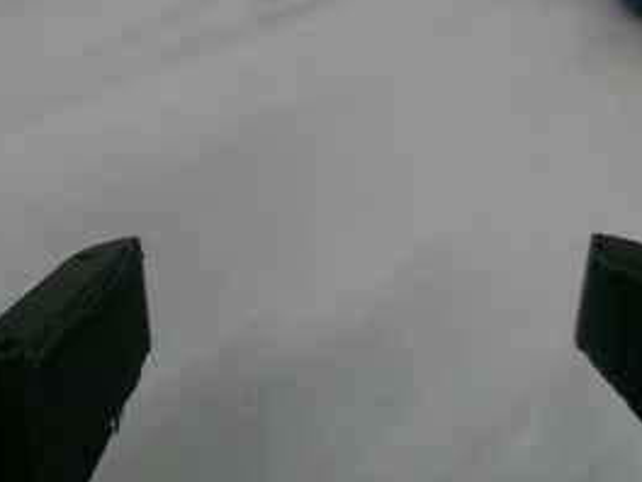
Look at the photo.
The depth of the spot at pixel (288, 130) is 175mm.
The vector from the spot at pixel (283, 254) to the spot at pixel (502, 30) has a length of 140mm.
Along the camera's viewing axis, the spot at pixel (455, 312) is 143mm out.
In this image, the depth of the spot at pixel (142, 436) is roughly 119mm.
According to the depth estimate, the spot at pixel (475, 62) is 202mm from the camera.
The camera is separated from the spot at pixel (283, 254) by 149mm.
